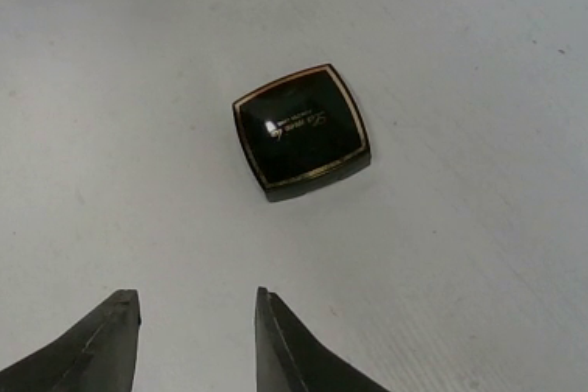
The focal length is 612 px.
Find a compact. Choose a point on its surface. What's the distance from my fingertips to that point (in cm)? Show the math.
Where the fingertips would meet: at (195, 307), depth ~ 14.9 cm
Compact: at (302, 132), depth ~ 33.6 cm
Forward = object depth - fingertip depth = 33.6 - 14.9 = 18.7 cm
Right of the fingertips ~ 5.1 cm
Down from the fingertips ~ -7.5 cm
Straight-line distance = sqrt(forward**2 + right**2 + down**2) = sqrt(18.7**2 + 5.1**2 + (-7.5)**2) = 20.8 cm
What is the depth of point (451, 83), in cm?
34.4
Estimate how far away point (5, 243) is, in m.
0.385
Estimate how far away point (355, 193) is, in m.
0.338
